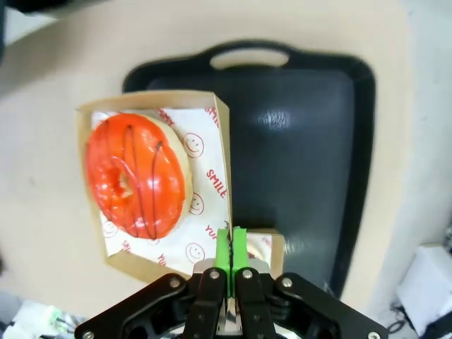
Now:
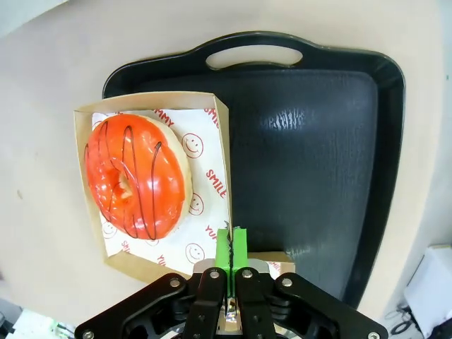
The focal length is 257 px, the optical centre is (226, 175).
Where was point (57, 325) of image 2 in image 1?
[56, 319]
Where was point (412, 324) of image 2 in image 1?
[406, 323]
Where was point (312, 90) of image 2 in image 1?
[297, 87]
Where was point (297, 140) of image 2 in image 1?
[285, 130]
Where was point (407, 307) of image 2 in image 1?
[401, 306]
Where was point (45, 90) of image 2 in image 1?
[62, 84]
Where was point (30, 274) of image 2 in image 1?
[34, 262]
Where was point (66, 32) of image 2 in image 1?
[83, 34]
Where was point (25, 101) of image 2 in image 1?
[41, 94]
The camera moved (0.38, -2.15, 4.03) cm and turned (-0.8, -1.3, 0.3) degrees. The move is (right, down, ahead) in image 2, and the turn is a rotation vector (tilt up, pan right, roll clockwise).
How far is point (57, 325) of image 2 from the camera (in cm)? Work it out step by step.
Same point in image 1: (56, 319)
Lens distortion: too large to triangulate
Depth ≈ 65.1 cm
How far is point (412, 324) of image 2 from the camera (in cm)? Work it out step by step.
Same point in image 1: (406, 323)
Lens distortion: too large to triangulate
Depth ≈ 169.0 cm
